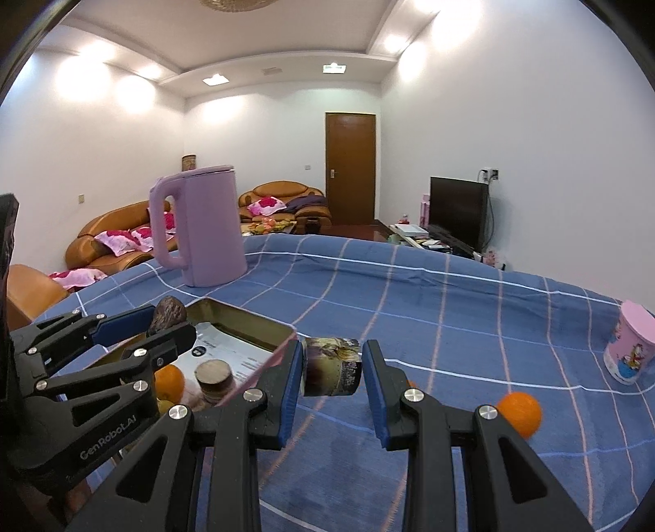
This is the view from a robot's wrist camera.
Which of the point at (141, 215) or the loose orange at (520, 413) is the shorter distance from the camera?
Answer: In this photo, of the point at (141, 215) and the loose orange at (520, 413), the one closer to the camera is the loose orange at (520, 413).
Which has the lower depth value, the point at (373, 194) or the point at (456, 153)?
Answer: Between the point at (373, 194) and the point at (456, 153), the lens is nearest to the point at (456, 153).
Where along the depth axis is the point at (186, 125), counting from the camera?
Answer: The depth at the point at (186, 125) is 341 centimetres.
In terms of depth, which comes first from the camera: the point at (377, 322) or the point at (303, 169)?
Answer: In the depth comparison of the point at (377, 322) and the point at (303, 169), the closer one is the point at (377, 322).
